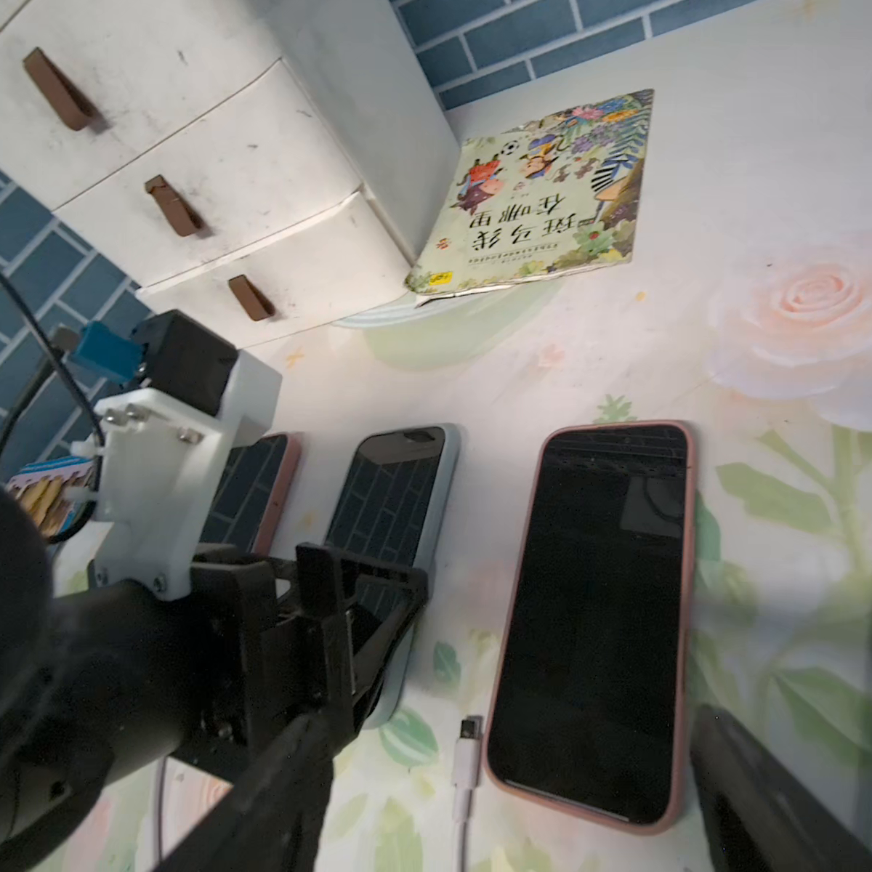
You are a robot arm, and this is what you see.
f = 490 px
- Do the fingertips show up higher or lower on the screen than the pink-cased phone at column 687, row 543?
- Lower
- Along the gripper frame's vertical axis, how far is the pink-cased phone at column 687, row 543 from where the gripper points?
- Down by 3.1 cm
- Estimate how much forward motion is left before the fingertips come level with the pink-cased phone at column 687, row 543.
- 10.0 cm
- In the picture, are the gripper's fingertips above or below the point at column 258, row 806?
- Above
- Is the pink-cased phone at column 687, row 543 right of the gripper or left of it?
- Right
